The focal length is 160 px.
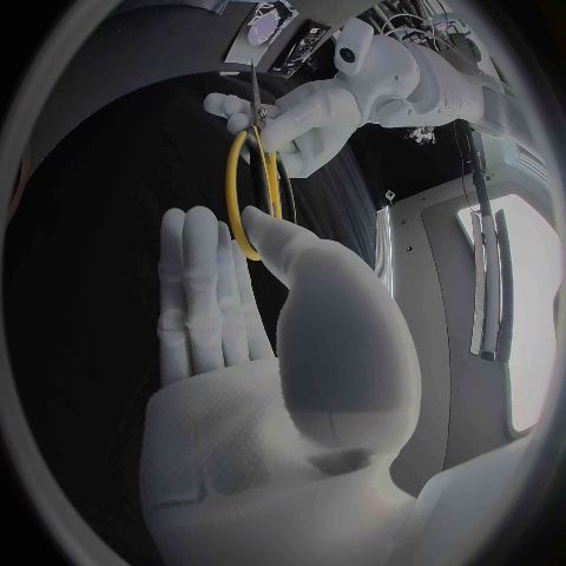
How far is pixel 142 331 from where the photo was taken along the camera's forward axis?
0.34 metres

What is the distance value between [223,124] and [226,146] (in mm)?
119

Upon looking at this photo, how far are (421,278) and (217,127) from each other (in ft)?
6.51

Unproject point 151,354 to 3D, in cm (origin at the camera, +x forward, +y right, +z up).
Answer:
(34.8, -36.2, -16.4)

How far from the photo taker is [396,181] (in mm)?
1998

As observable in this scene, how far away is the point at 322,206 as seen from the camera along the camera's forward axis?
1.08 meters

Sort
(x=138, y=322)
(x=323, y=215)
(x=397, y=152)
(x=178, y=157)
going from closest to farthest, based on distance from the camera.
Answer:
(x=138, y=322), (x=178, y=157), (x=323, y=215), (x=397, y=152)

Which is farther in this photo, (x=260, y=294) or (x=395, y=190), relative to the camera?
(x=395, y=190)

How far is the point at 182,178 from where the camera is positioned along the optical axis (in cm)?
45.6

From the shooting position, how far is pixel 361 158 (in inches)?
82.38

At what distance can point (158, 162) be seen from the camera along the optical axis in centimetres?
39.5

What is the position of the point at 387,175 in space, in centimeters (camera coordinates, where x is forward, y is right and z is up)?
(203.2, 178.9, 142.1)

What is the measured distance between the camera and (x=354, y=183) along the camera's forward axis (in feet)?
5.69

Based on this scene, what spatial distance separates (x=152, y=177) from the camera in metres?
0.38

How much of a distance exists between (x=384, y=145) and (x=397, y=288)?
1.83 m

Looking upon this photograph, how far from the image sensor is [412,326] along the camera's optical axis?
1123mm

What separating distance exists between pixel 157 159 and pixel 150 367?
0.54 m

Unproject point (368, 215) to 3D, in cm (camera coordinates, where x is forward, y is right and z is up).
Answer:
(194.7, 125.6, 75.6)

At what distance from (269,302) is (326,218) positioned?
0.72m

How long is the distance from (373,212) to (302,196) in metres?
1.90

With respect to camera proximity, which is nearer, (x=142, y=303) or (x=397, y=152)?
(x=142, y=303)

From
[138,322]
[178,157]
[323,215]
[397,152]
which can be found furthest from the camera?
[397,152]

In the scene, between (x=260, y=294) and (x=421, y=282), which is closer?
(x=260, y=294)
